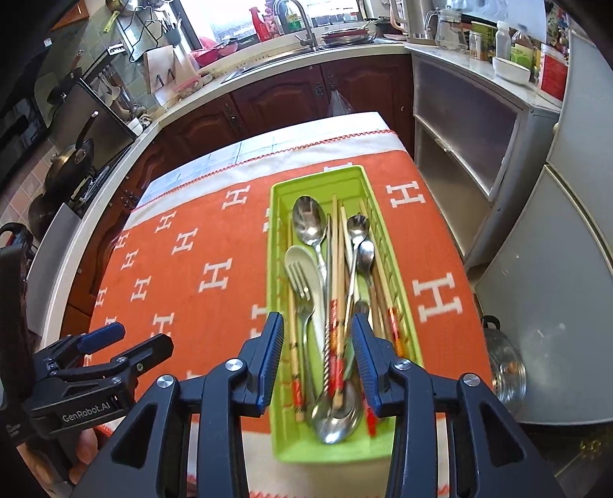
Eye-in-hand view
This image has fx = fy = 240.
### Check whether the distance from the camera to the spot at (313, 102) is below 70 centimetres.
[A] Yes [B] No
B

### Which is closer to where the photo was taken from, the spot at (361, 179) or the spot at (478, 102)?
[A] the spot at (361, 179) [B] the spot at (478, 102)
A

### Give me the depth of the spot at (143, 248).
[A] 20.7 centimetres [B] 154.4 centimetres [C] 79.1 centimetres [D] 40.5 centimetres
D

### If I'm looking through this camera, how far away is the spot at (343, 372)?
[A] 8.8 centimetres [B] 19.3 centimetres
B

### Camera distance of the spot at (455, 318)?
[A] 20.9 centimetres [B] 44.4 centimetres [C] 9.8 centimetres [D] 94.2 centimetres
A

